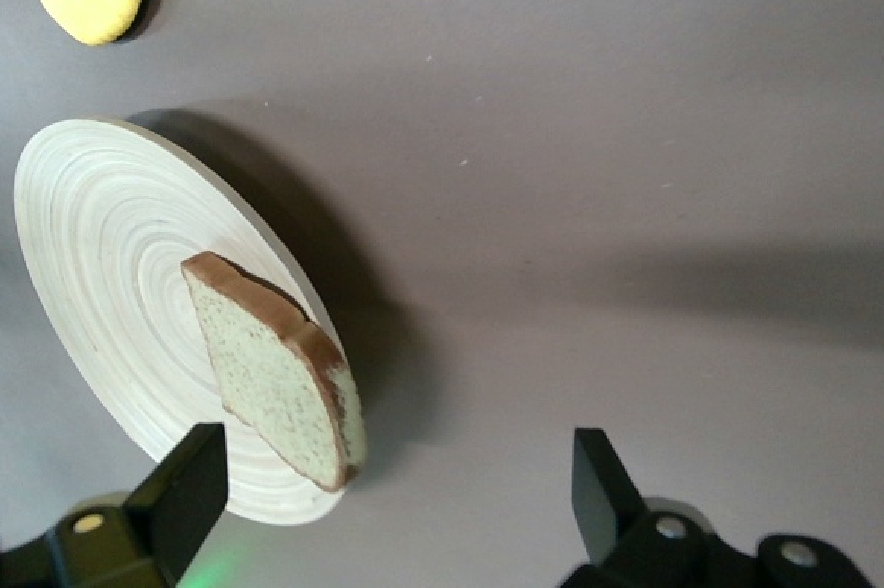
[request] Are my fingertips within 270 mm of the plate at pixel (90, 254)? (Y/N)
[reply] N
